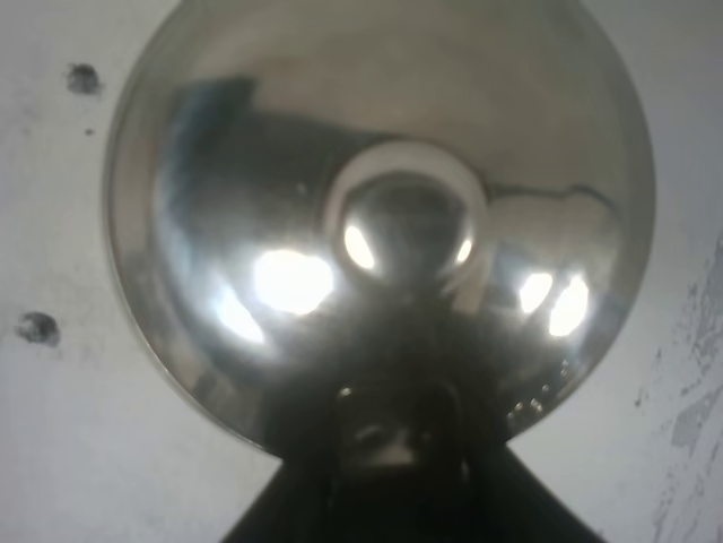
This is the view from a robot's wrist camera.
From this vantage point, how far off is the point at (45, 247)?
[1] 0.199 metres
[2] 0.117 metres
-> [1] 0.199 metres
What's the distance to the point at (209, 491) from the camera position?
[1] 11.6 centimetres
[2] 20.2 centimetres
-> [2] 20.2 centimetres
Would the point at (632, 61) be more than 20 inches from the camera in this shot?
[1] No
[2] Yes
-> [1] No
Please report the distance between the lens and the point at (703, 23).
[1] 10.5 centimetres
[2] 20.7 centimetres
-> [2] 20.7 centimetres
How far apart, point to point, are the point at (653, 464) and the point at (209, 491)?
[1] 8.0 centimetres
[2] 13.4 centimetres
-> [2] 13.4 centimetres
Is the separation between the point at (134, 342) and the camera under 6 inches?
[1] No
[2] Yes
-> [1] No
